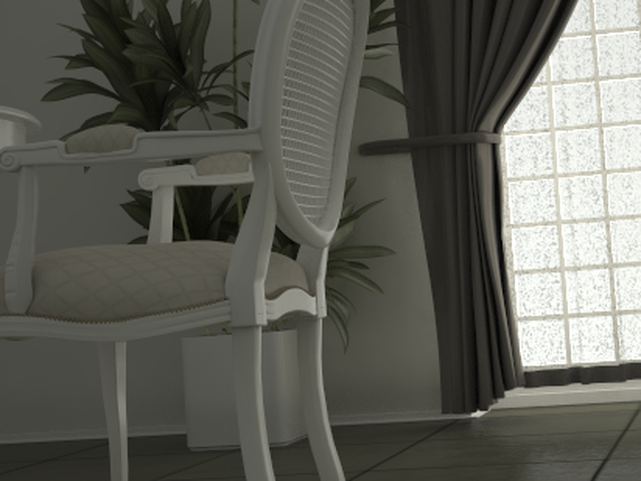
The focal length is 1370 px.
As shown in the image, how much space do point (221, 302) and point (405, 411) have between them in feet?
8.51

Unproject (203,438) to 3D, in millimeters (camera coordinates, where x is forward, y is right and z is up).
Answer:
(4373, -359, -614)

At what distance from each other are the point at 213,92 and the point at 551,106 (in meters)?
1.23

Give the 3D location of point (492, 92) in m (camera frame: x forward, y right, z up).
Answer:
(4.40, 0.55, 0.48)

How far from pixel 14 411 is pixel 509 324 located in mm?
1920

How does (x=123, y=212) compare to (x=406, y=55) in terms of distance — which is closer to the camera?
(x=406, y=55)

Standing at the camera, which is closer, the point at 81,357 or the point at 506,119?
the point at 506,119

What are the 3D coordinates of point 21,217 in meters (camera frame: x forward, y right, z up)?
(2.31, -0.48, 0.04)

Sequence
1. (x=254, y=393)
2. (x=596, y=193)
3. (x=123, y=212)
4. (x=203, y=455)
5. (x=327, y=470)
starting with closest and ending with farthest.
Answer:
(x=254, y=393), (x=327, y=470), (x=203, y=455), (x=596, y=193), (x=123, y=212)

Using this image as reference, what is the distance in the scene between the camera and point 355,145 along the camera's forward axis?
15.9 feet

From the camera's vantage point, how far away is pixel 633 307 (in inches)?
179

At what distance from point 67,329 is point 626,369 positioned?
8.72ft

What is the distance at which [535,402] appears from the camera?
16.1 feet

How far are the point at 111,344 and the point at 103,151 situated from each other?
0.69m

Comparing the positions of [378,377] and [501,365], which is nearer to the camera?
[501,365]

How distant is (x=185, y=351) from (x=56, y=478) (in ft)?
2.04

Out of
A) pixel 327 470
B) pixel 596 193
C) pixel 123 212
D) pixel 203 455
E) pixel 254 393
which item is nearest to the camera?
pixel 254 393

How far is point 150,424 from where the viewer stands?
5.06m

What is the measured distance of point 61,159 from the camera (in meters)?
2.28

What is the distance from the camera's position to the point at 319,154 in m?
2.53

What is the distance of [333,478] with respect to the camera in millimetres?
2610

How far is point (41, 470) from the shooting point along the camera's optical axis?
4190mm

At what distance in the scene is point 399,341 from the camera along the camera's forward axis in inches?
189
